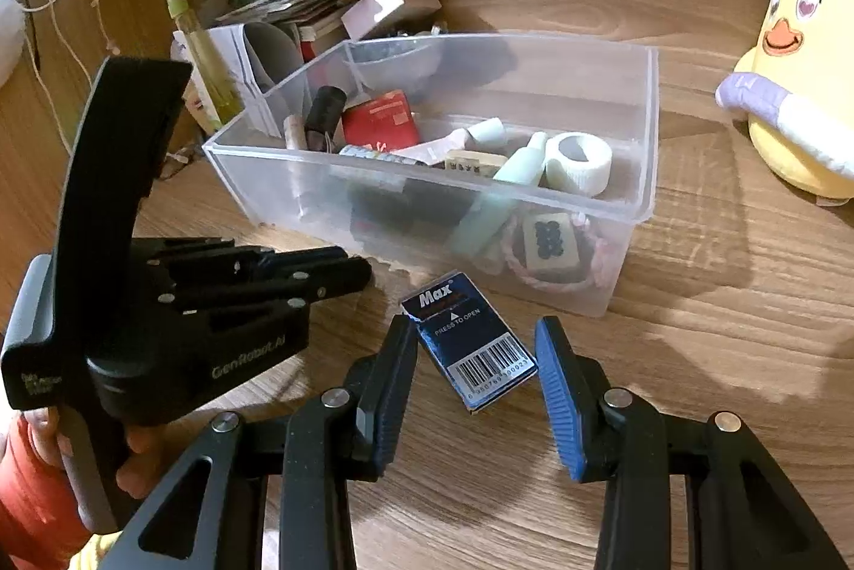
To guide a person at the camera from the tape roll to the red packet at (383, 123), do I say go right or left?
=> left
If the red packet at (383, 123) is struck on the side facing toward the tape roll, which way does it get knocked from the camera's view, left or right?
=> left
Taking the top-left corner as the origin, which would have the minimum y pixel coordinate, the tape roll or the small blue packet at (480, 356)?
=> the tape roll
